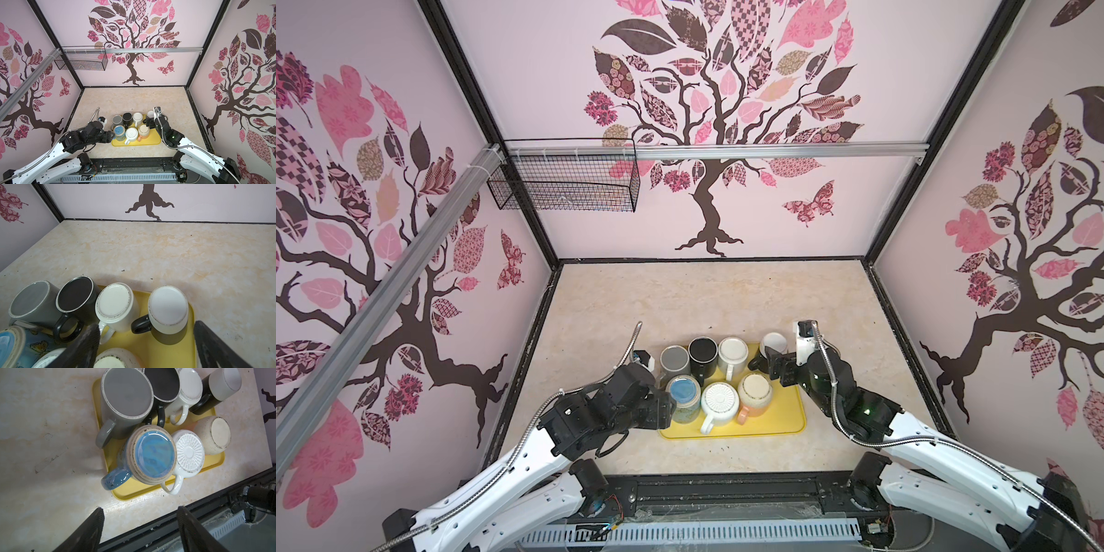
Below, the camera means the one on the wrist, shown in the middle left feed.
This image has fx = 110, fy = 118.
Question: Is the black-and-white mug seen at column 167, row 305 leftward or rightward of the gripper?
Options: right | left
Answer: right

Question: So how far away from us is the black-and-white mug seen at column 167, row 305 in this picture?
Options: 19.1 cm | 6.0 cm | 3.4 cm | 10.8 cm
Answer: 19.1 cm

